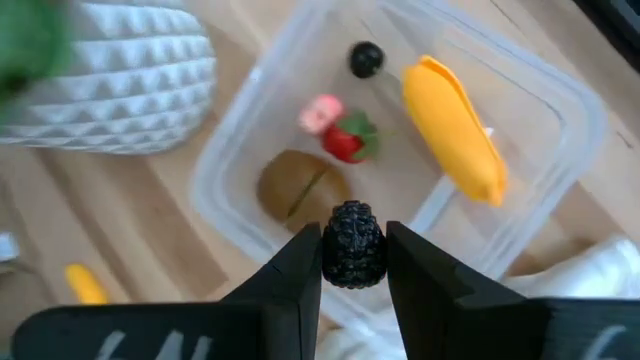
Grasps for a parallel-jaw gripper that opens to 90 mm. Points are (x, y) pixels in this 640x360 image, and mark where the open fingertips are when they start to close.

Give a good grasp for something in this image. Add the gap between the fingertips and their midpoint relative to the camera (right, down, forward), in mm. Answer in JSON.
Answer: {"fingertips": [[360, 37], [374, 90]], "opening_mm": 39, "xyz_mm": [30, -83, 230]}

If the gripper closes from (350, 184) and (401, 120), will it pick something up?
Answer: No

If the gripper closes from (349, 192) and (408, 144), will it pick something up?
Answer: No

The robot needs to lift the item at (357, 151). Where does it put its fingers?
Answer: [[320, 164], [365, 97]]

